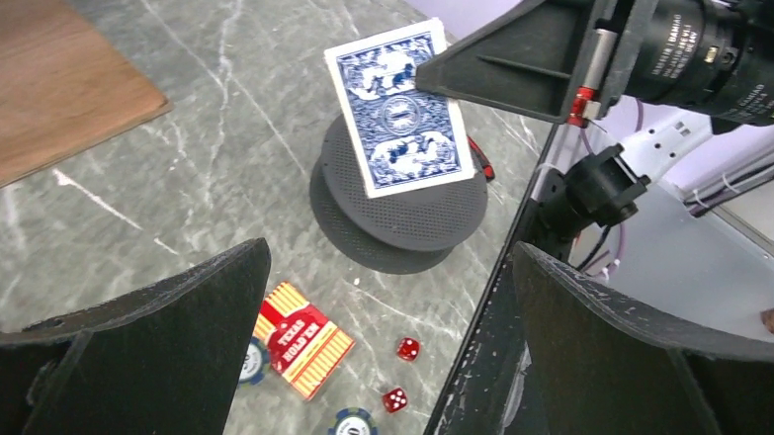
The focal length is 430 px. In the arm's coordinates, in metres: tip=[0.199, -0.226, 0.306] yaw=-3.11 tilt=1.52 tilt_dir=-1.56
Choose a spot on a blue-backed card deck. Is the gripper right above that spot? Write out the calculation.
Blue-backed card deck: at (405, 126)
Spot straight below the gripper: (277, 402)
Error right in the picture ≈ 0.021 m
Error up in the picture ≈ 0.104 m
Picture right, in the arm's axes = (cos(yaw), sin(yaw)) = (cos(-3.11), sin(-3.11)) = (-1.000, -0.032)
Picture up, in the arm's axes = (-sin(yaw), cos(yaw)) = (0.032, -1.000)
Move = error right × picture right + error up × picture up = 0.021 × (-1.000, -0.032) + 0.104 × (0.032, -1.000) = (-0.018, -0.105) m
Target = tip + move = (0.199, -0.226) + (-0.018, -0.105) = (0.181, -0.331) m
Length of the move = √((-0.018)² + (-0.105)²) = 0.107 m
Lined up (within 0.02 m)? 0.107 ≥ 0.02, so no
